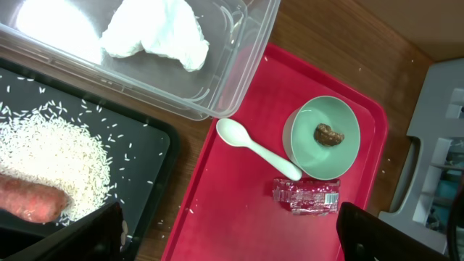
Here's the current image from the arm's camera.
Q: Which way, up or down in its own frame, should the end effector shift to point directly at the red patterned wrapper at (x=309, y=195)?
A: down
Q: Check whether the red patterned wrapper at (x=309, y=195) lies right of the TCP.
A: Yep
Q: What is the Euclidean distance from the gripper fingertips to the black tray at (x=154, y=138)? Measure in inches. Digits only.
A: 9.3
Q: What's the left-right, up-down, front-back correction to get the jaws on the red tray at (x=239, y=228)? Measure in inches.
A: 0.4 right, 8.1 down, 6.9 forward
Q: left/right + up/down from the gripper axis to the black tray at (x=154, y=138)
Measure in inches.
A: 4.0 left, 2.8 down
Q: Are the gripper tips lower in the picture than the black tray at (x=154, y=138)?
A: Yep
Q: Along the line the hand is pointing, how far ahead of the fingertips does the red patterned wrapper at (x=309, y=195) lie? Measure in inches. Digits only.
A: 8.3
